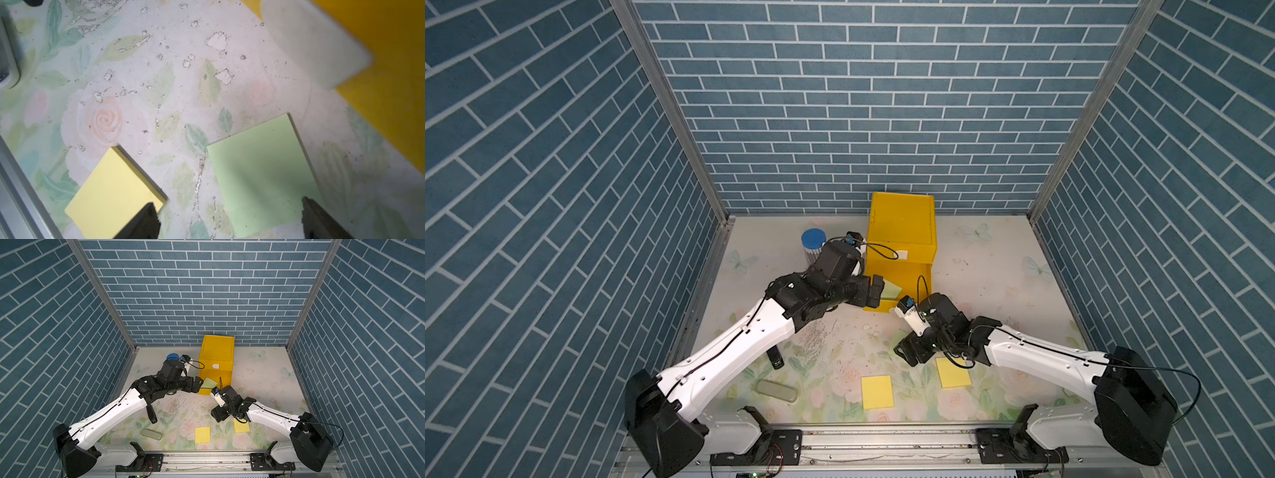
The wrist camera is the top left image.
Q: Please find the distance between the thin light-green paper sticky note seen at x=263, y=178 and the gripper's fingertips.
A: 0.068 m
